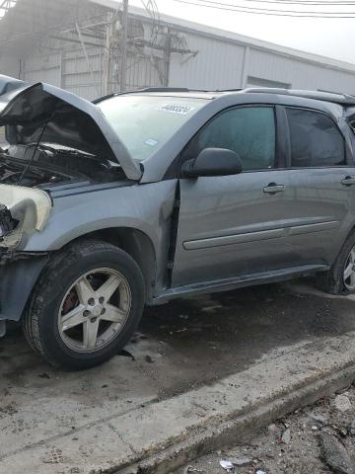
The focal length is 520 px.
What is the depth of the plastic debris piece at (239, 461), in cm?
259.0
